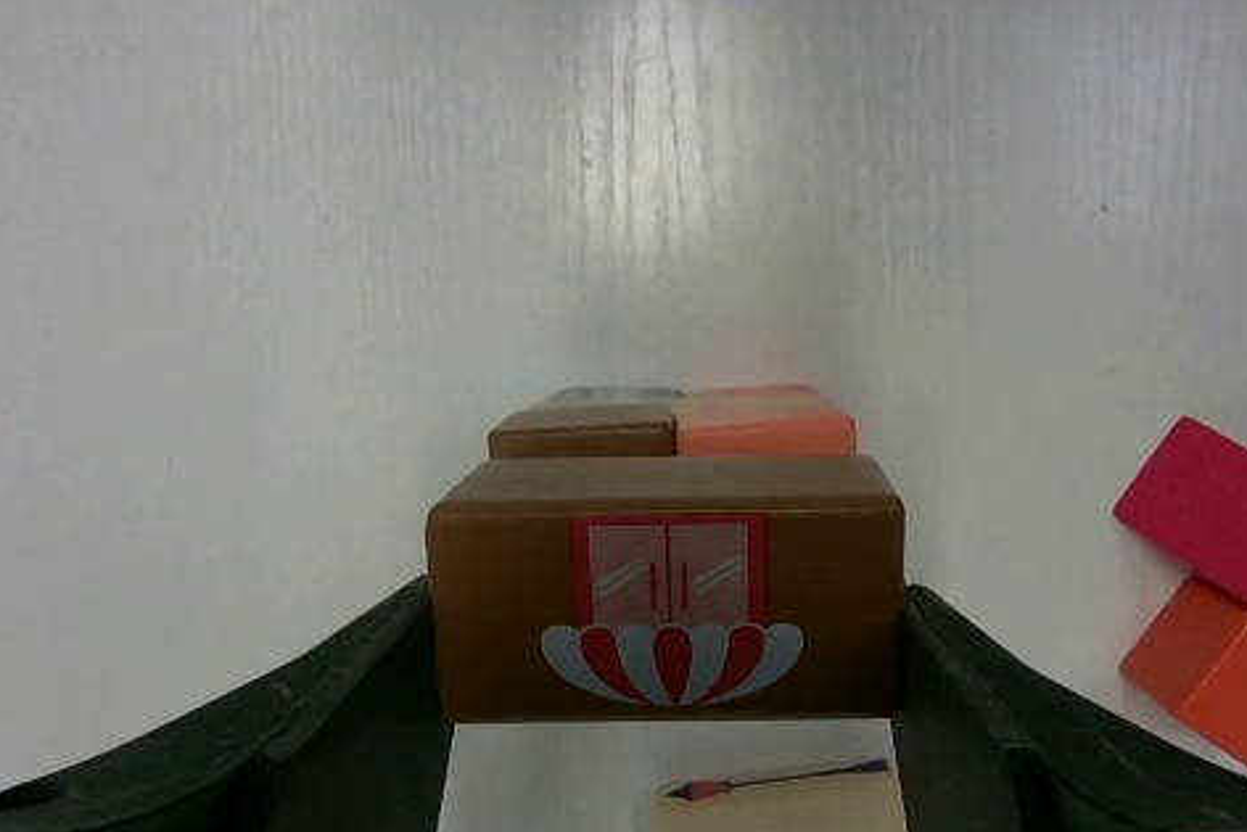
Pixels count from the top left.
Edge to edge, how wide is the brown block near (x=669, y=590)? about 34 mm
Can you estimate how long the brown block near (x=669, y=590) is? about 59 mm
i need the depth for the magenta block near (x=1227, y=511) about 236 mm
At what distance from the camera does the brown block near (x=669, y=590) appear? about 129 mm
